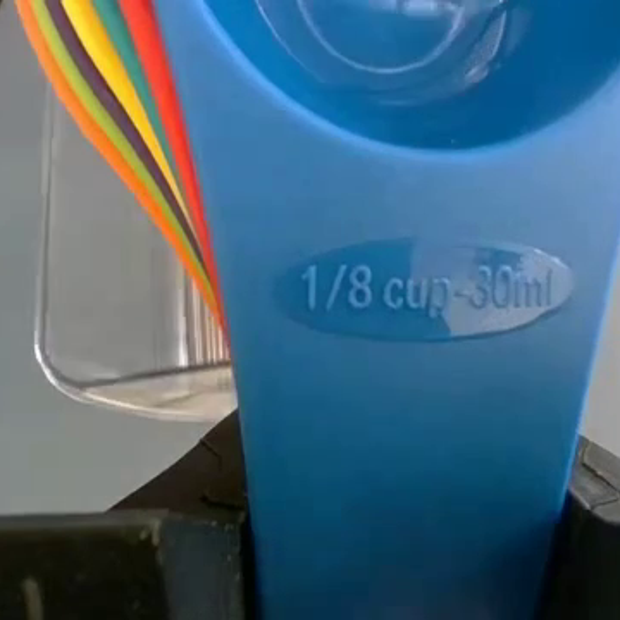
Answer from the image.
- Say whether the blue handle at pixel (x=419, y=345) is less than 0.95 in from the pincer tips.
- No
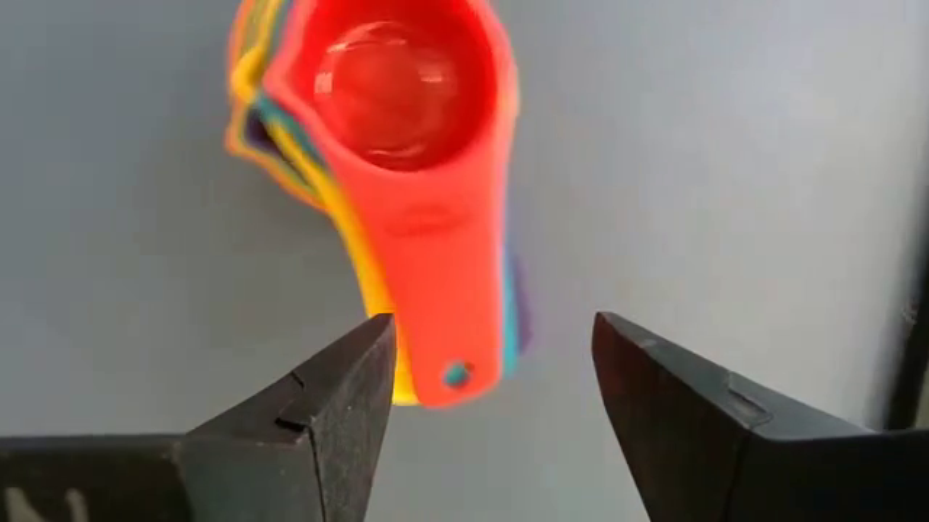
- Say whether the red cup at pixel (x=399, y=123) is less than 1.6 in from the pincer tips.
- No
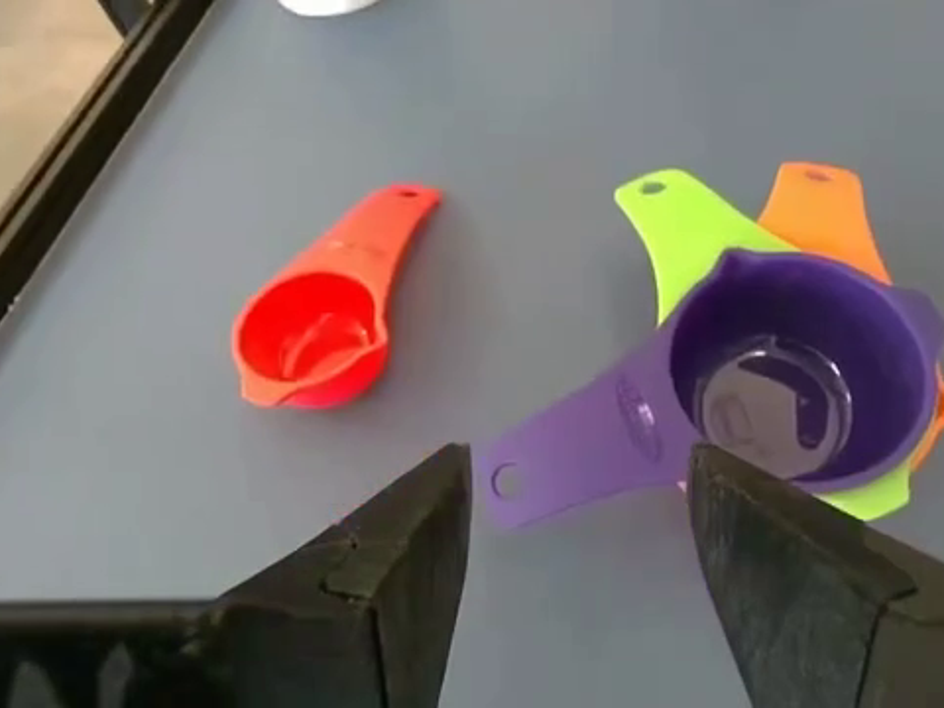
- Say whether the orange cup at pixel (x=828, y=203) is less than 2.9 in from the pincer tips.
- No
